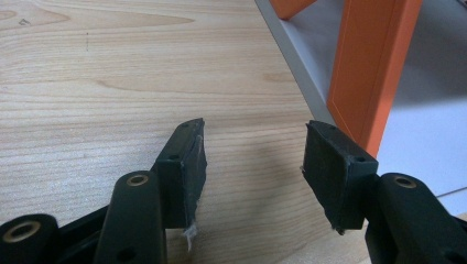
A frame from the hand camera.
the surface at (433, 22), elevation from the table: 0 millimetres
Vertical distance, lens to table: 100 millimetres
